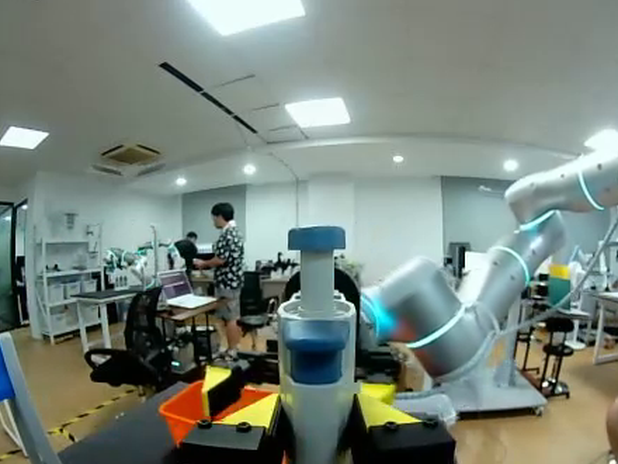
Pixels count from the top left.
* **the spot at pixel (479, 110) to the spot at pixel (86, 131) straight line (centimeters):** 428
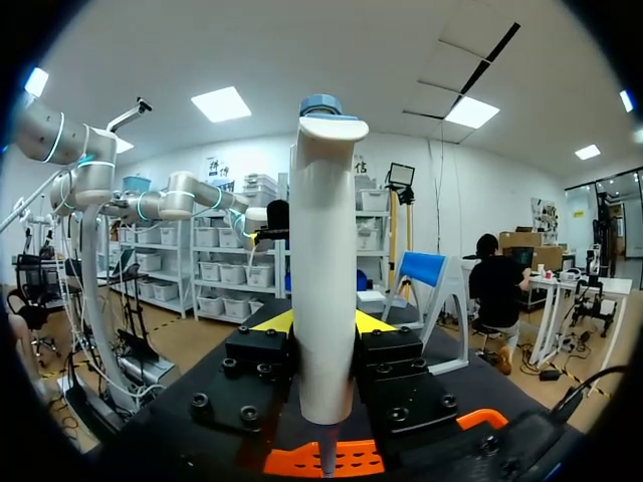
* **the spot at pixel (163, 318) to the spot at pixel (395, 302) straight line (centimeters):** 281
